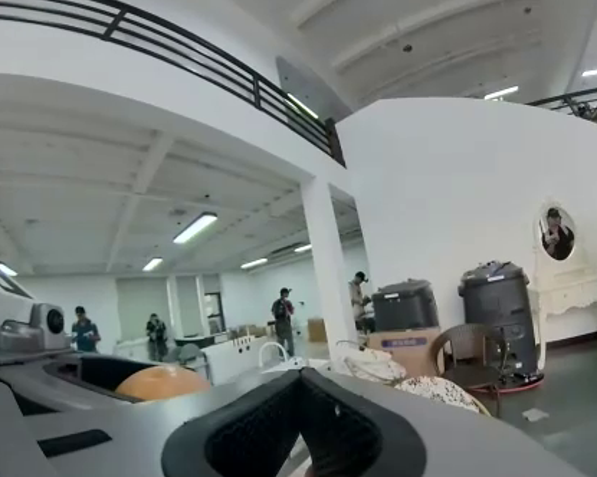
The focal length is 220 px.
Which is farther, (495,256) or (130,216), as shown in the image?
(130,216)

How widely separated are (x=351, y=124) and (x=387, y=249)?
1968 millimetres

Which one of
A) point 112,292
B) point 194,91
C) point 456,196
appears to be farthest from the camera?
point 112,292

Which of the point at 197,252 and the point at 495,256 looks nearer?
the point at 495,256

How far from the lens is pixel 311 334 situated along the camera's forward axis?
5415 mm

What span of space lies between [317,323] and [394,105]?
495.2 centimetres

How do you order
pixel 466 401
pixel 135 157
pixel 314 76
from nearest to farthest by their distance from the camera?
1. pixel 466 401
2. pixel 135 157
3. pixel 314 76

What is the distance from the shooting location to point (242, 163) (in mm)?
2199

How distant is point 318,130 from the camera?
3.109 m

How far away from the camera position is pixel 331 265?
2076mm

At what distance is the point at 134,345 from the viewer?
4.125m

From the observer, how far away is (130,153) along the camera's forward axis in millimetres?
1608

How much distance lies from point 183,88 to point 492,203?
2995 millimetres

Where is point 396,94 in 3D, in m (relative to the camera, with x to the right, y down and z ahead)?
(2.707, -4.110, 5.341)

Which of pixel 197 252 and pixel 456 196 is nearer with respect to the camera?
pixel 456 196

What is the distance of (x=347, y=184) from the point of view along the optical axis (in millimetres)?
2893

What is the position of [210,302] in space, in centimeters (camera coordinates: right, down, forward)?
(-235.9, 168.3, 540.3)

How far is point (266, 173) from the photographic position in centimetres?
247.5

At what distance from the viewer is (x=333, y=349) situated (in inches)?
76.58

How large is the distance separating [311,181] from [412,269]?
155.2 cm

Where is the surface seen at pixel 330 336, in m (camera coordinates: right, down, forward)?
(0.313, 0.957, 1.971)

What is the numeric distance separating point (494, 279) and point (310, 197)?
1.838 meters

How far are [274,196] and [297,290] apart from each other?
3.268 meters
